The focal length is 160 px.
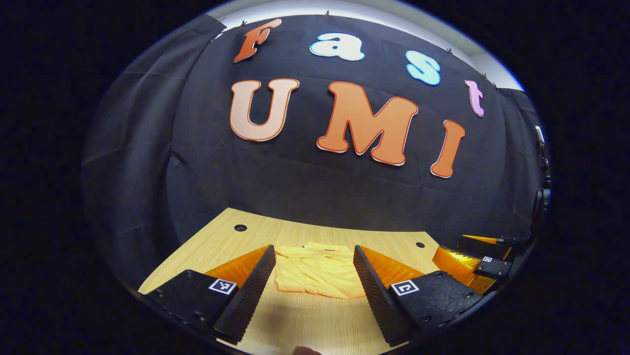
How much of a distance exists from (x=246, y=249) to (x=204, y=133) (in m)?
0.600

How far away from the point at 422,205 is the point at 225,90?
1.138 metres

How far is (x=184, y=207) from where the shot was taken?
0.598 meters

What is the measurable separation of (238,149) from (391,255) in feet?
2.665

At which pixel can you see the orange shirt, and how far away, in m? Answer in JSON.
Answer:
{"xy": [317, 276], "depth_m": 0.391}

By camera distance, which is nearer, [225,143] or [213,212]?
[225,143]

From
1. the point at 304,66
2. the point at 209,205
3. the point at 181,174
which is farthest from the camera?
the point at 209,205

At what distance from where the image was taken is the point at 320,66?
47.6 cm

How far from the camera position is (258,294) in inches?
3.34

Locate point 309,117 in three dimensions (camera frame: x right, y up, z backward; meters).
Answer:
(-0.016, 0.277, -0.560)

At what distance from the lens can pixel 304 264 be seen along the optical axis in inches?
17.45

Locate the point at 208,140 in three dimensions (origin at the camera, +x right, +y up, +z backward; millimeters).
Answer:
(-492, 214, -591)

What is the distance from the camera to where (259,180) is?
0.663 meters

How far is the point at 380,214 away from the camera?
0.693 m

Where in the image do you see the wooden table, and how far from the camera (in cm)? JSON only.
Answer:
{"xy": [222, 236], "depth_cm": 50.0}

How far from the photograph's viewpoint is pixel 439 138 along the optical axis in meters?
0.531

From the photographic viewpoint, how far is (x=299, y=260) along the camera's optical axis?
0.458 metres

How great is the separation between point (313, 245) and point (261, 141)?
510 mm

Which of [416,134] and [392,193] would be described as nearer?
[416,134]
